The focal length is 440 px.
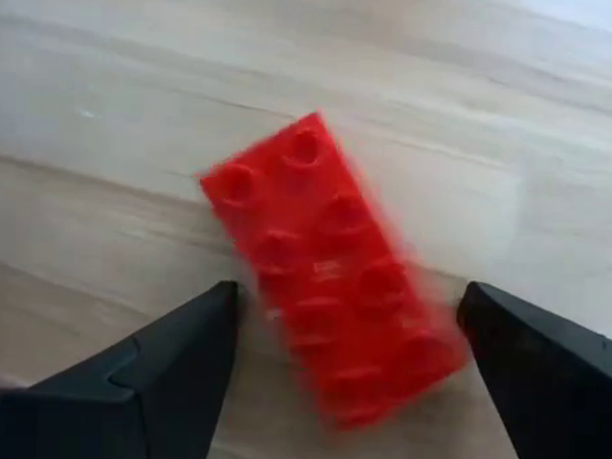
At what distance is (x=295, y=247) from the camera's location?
93 mm

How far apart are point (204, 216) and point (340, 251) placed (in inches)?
1.62

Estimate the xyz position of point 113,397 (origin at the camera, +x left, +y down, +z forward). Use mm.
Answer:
(24, 21, 55)

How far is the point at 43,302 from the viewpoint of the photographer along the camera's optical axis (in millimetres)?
113

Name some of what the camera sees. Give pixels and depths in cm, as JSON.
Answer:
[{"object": "long red block", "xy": [337, 303], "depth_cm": 9.2}]

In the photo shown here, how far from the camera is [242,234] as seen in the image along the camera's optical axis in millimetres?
94

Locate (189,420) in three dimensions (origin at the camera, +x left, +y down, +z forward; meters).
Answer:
(0.020, 0.033, 0.075)

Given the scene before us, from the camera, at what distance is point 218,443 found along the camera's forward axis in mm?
110

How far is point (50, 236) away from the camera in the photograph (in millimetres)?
115

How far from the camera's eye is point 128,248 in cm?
11.4

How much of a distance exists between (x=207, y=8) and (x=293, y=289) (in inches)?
3.24

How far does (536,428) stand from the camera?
78 mm

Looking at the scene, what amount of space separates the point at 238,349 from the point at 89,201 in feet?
0.181

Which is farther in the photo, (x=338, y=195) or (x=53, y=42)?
(x=53, y=42)

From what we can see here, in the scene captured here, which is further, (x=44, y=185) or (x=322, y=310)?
(x=44, y=185)

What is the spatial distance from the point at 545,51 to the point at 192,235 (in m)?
0.110

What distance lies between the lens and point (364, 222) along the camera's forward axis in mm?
93

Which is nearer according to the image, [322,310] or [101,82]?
[322,310]
